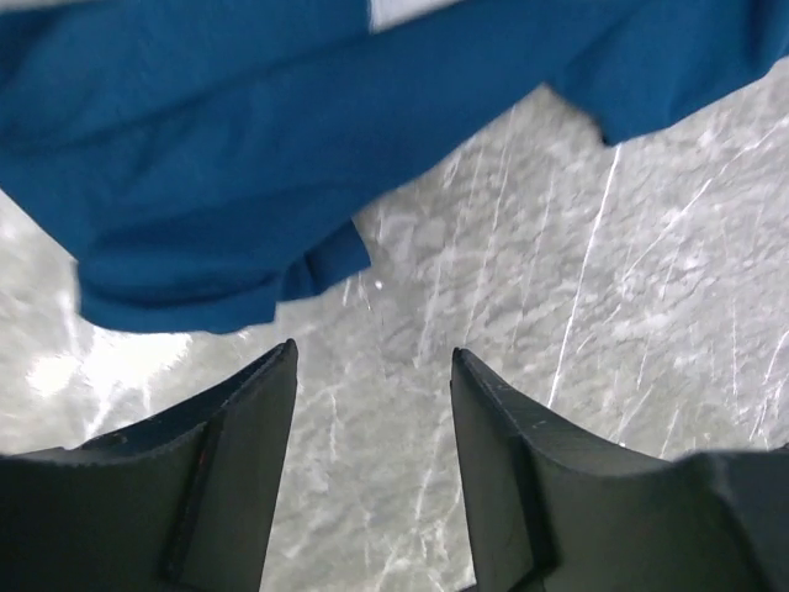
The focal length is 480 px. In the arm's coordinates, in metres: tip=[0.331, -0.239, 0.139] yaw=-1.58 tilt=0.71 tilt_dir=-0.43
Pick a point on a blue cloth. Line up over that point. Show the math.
Blue cloth: at (199, 144)
Where the gripper would land: (311, 281)
Error right in the picture ~ -0.050 m
Error up in the picture ~ 0.068 m
Picture right, in the arm's axes = (cos(yaw), sin(yaw)) = (cos(-1.58), sin(-1.58)) = (-0.009, -1.000)
Picture up, in the arm's axes = (-sin(yaw), cos(yaw)) = (1.000, -0.009)
Move = error right * picture right + error up * picture up = -0.050 * (-0.009, -1.000) + 0.068 * (1.000, -0.009) = (0.068, 0.049) m
Goal = tip + move = (0.331, -0.239) + (0.068, 0.049) = (0.399, -0.190) m
Length of the move = sqrt(0.068**2 + 0.049**2) = 0.084 m
Lined up already (within 0.02 m)? 0.084 >= 0.02, so no
